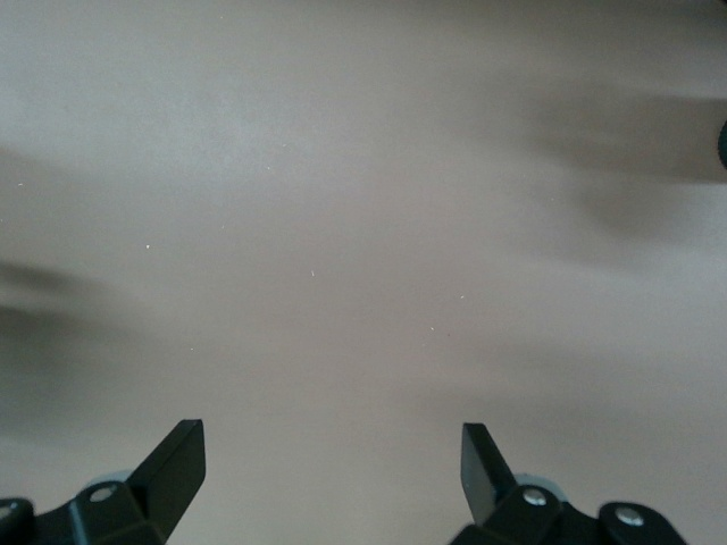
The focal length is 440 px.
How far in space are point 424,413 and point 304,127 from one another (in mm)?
396

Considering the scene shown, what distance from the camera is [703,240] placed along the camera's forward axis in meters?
0.53

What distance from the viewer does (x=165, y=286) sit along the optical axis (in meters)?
0.58

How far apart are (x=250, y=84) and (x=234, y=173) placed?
0.11 meters

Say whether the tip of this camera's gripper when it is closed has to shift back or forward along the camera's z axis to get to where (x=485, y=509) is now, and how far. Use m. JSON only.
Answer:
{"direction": "back", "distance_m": 0.043}

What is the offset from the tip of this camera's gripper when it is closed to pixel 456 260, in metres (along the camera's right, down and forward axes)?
(0.123, -0.077, 0.385)

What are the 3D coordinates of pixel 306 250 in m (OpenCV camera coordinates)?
(-0.076, -0.030, 0.559)

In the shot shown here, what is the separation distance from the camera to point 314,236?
1.825ft

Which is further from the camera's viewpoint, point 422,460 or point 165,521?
point 422,460

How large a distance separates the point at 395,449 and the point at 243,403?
0.700 ft

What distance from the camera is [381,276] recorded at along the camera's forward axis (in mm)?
557

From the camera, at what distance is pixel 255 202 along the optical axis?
1.821 ft

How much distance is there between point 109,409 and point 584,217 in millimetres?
677

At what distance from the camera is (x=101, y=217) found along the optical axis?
57.0 centimetres

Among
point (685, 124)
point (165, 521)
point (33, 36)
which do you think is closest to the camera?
point (165, 521)

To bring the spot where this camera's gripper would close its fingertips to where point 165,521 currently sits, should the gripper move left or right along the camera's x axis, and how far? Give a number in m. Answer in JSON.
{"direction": "left", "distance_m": 0.046}

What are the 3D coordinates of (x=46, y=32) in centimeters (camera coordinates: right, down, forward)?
(-40.0, -30.2, 54.4)

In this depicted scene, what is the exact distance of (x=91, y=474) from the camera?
62.1 cm

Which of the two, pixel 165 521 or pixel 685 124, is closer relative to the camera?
pixel 165 521

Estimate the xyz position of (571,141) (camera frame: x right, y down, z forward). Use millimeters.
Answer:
(246, -159, 522)

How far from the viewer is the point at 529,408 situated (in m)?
0.57

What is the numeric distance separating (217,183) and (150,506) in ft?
1.62

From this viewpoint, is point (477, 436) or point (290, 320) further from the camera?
point (290, 320)

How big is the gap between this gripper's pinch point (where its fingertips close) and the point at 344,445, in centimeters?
46.0

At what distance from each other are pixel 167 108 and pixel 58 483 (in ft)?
1.80

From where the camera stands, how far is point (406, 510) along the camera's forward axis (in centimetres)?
59.7

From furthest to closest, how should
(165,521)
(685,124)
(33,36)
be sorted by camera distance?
(33,36)
(685,124)
(165,521)
